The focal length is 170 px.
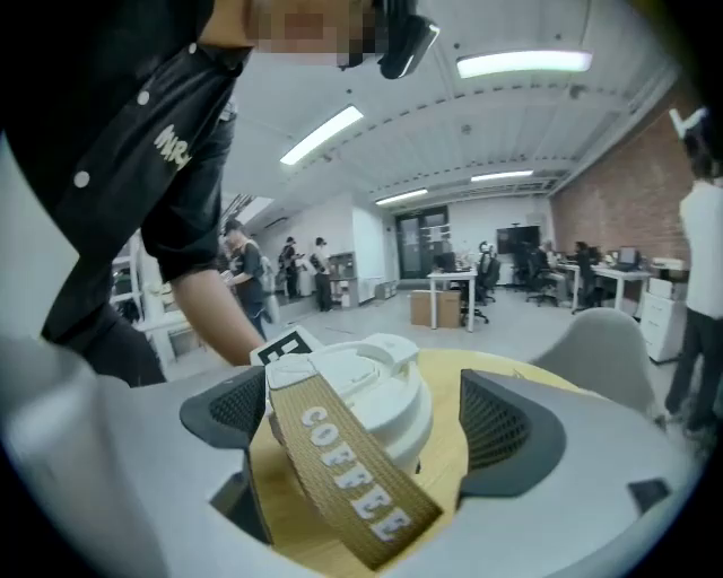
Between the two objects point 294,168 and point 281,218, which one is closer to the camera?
point 294,168

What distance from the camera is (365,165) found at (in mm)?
2949

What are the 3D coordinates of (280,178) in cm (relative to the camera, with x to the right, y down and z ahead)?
(-158.0, -218.8, 302.4)

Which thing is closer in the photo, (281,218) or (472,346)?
(472,346)

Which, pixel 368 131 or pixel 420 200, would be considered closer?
pixel 368 131

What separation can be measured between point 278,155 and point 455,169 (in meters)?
3.52

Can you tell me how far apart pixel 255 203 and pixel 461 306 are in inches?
220.59

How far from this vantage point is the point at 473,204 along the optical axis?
13.281 feet

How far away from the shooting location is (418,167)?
305.5cm

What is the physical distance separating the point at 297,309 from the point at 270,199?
9.629 ft

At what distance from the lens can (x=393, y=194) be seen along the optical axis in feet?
13.20

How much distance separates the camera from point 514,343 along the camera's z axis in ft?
5.10

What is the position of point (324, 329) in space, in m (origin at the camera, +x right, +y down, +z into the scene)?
(-0.575, 0.751, 2.894)

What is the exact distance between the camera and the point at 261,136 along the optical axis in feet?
5.73

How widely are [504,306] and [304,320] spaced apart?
157.75 inches

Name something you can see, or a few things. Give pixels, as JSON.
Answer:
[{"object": "seated white lid", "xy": [373, 388]}, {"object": "COFFEE sleeve", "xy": [343, 475]}]

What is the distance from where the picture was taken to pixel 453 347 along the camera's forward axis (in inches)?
71.63

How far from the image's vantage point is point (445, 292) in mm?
2269
